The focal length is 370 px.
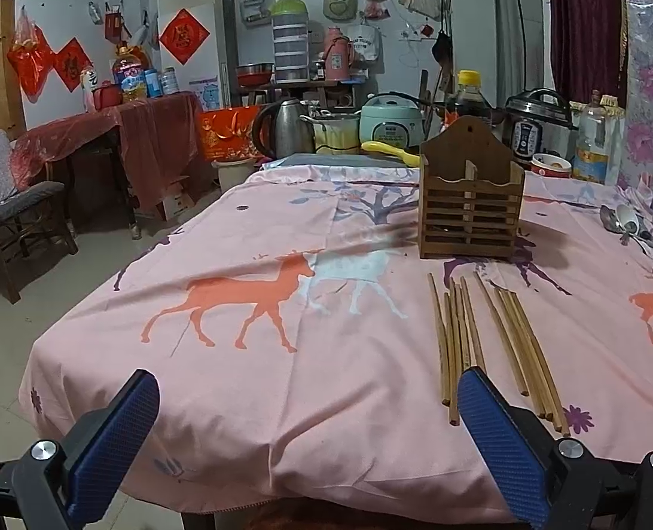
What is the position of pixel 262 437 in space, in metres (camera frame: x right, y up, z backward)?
(-0.048, -0.134, -0.261)

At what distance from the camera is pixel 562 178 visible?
805 mm

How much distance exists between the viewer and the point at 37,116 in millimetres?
1775

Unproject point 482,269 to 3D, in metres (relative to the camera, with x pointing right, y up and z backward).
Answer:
(0.213, -0.006, -0.470)

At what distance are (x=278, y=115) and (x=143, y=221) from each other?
1339 mm

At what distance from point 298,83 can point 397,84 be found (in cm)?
76.1

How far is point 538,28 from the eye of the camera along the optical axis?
1.82m

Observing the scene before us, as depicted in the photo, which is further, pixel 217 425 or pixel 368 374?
pixel 368 374

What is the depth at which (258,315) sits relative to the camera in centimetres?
40.2

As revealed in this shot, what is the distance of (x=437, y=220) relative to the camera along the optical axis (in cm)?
49.2

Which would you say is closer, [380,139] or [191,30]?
[380,139]

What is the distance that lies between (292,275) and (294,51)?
7.143 feet

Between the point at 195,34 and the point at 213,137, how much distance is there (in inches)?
34.80

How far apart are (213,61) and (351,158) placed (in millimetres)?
1844

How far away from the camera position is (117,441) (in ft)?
0.26

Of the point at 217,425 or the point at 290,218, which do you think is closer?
the point at 217,425

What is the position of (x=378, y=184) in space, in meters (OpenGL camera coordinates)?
(0.118, 0.180, -0.810)

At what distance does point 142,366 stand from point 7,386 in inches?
45.16

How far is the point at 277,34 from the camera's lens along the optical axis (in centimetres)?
206.7

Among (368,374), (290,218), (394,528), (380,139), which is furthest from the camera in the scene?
(380,139)

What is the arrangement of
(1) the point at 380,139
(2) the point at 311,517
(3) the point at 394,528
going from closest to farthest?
(3) the point at 394,528 < (2) the point at 311,517 < (1) the point at 380,139

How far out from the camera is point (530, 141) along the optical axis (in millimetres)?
991

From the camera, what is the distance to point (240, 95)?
243.1 centimetres
